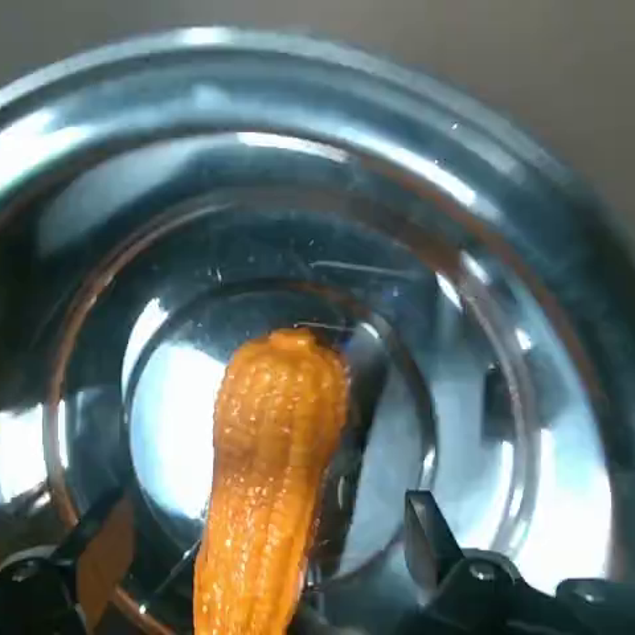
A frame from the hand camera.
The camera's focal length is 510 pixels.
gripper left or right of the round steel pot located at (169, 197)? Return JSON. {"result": "right"}
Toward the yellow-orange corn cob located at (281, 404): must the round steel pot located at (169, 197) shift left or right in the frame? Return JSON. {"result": "right"}
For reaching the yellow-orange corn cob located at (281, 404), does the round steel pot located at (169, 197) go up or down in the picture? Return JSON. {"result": "down"}
